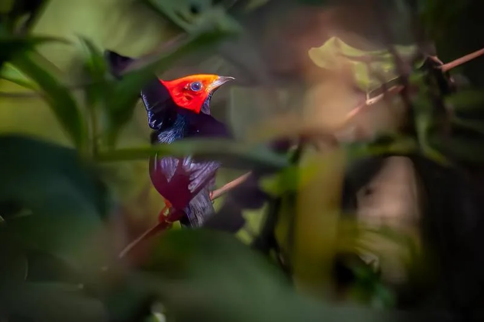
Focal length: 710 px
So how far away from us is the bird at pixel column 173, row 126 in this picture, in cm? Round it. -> About 38 cm from the camera.
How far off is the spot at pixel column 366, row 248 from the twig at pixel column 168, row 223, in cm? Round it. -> Looks like 10 cm.
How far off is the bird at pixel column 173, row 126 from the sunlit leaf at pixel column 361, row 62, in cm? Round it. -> Straight line: 10 cm.
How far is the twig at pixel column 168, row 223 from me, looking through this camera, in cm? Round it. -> 37 cm or so.
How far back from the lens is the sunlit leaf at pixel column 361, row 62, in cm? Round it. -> About 37 cm.
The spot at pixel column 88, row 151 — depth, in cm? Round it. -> Roughly 38 cm.
